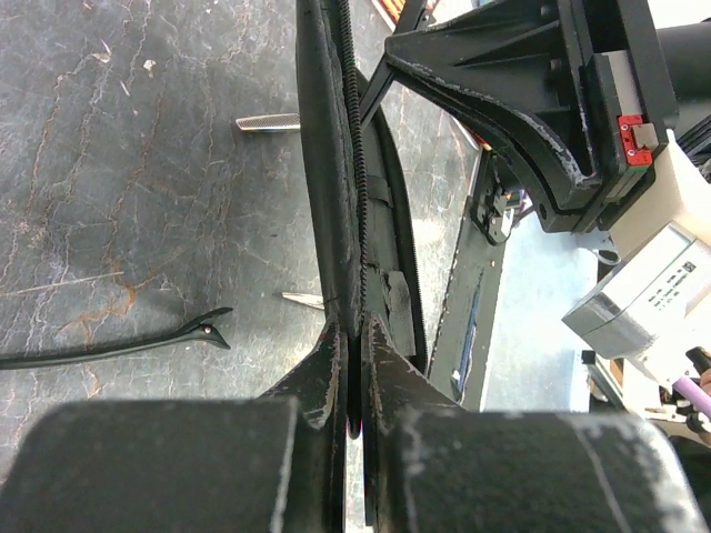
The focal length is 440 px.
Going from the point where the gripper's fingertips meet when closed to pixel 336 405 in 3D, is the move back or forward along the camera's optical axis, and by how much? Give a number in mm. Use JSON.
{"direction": "back", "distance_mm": 73}

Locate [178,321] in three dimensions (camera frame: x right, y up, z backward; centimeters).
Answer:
(-10.8, -3.1, -25.5)

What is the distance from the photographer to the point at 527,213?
673 mm

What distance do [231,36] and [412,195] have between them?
0.743ft

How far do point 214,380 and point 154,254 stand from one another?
8.5cm

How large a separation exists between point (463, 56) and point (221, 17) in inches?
7.25

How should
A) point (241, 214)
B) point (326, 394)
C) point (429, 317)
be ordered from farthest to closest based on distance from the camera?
point (429, 317) > point (241, 214) > point (326, 394)

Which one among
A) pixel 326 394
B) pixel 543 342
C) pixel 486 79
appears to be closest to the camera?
pixel 326 394

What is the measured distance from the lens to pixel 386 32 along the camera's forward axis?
1.438 ft

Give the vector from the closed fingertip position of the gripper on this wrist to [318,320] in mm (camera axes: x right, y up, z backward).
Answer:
(-32, -22, -190)

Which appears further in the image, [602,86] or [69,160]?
[69,160]

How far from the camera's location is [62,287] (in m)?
0.21

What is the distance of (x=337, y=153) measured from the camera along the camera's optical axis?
0.441ft

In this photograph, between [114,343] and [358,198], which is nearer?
[358,198]

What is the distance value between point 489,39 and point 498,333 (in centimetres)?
44.2

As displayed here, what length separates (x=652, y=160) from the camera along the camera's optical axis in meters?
0.15

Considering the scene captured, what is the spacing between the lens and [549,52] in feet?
0.63

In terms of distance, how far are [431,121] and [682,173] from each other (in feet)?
1.23

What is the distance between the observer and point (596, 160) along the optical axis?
159mm

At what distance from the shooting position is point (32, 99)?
0.682ft

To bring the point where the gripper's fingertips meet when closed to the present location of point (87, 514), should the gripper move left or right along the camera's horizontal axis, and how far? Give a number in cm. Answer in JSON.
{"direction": "left", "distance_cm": 1.7}

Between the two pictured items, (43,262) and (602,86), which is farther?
(43,262)

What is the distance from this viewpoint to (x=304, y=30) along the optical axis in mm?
147

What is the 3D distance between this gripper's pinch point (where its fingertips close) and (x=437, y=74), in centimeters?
12.5

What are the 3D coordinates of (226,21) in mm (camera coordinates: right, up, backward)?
(-93, 168, -294)

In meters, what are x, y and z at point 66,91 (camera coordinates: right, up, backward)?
(-0.151, 0.090, -0.219)

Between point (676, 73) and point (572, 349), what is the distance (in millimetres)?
763
